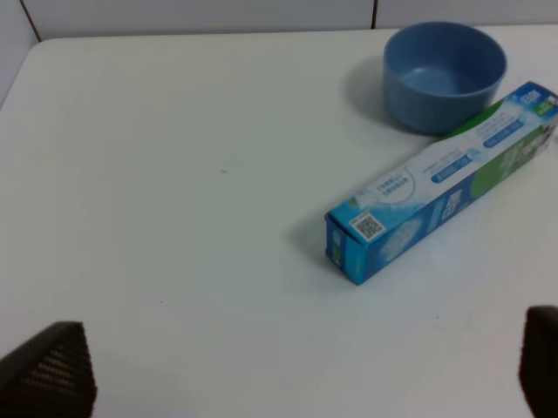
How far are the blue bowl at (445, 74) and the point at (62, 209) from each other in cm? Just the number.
39.8

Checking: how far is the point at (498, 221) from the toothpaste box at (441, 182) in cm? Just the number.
8.1

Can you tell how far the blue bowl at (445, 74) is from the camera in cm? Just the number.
55.3

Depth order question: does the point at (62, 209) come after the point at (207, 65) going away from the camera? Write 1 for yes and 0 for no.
0

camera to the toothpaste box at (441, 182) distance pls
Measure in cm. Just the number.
40.9

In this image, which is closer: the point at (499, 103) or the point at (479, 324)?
point at (479, 324)

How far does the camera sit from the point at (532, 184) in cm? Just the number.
47.7

